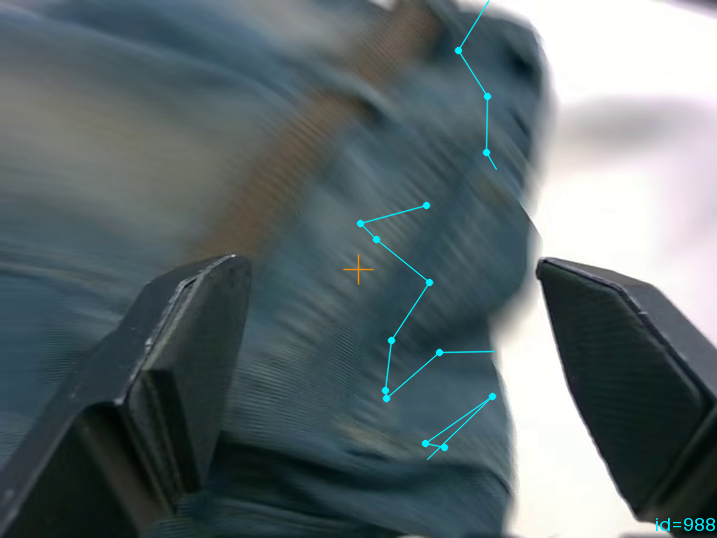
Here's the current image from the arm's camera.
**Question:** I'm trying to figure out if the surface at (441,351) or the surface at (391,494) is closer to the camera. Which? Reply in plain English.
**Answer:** the surface at (391,494)

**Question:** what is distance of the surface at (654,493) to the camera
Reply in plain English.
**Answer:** Roughly 6.6 cm.

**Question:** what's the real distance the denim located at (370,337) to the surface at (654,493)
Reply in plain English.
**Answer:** Around 9.2 cm.

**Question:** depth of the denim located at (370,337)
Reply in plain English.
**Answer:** Somewhere near 14.7 cm.

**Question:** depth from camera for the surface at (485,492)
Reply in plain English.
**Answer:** Somewhere near 12.1 cm.

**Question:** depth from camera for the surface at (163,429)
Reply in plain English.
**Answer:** Approximately 6.3 cm.

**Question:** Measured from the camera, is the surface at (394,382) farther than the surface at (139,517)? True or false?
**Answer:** True.

